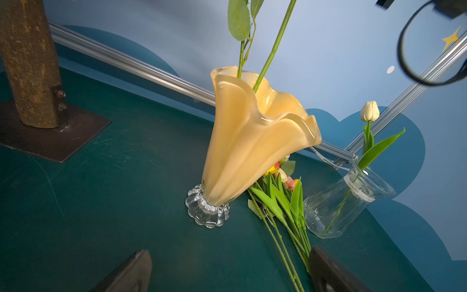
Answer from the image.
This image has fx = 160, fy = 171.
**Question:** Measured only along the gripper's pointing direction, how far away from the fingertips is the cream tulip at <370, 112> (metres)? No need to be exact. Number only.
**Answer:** 0.30

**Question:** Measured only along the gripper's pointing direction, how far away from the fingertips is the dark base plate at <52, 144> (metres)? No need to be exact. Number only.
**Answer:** 0.18

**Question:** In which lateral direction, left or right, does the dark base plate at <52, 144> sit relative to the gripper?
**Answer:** left

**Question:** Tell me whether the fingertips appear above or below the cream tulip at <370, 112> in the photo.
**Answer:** below

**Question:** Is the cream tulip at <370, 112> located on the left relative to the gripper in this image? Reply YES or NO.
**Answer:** NO

